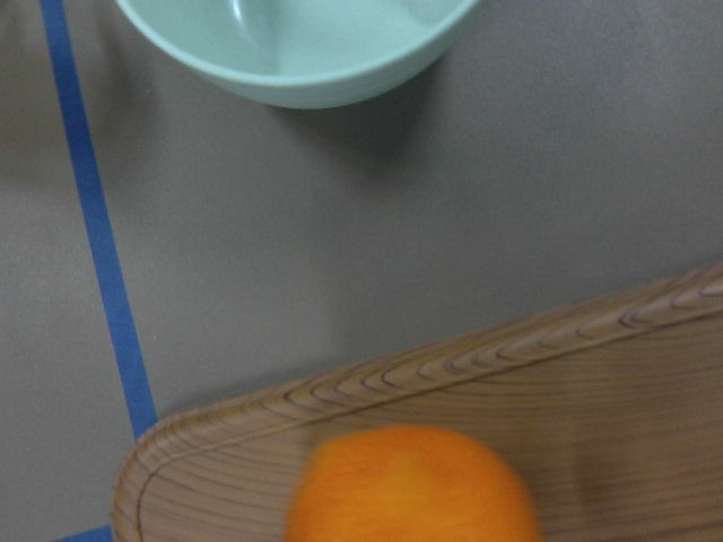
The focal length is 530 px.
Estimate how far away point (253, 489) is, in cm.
17.5
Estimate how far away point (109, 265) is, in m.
0.205
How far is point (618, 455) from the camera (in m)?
0.166
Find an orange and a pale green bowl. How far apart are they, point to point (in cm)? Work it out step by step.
Orange: at (400, 482), depth ~ 13.4 cm
Pale green bowl: at (287, 53), depth ~ 20.6 cm
Difference across the image ~ 14.5 cm
Depth difference = 20.6 - 13.4 = 7.2 cm
Straight-line distance = sqrt(difference across the image**2 + depth difference**2) = sqrt(14.5**2 + 7.2**2) = 16.2 cm
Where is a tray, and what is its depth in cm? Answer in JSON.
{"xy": [595, 394], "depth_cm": 16.9}
